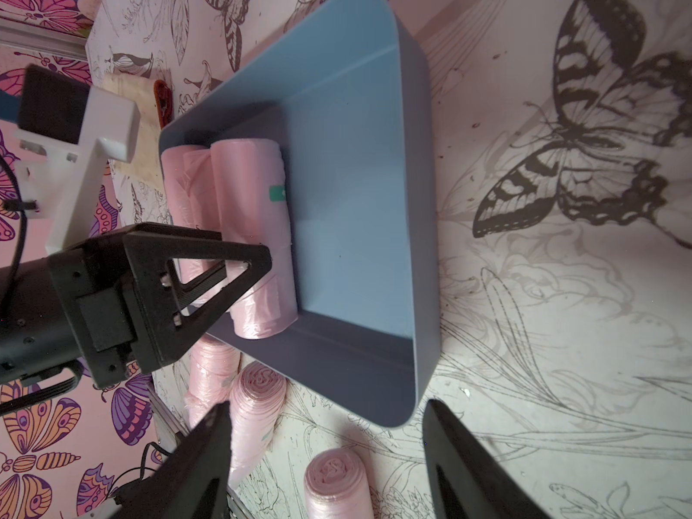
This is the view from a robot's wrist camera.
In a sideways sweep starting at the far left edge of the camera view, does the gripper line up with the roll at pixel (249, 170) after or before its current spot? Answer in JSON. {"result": "before"}
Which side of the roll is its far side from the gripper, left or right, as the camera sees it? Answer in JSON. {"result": "left"}
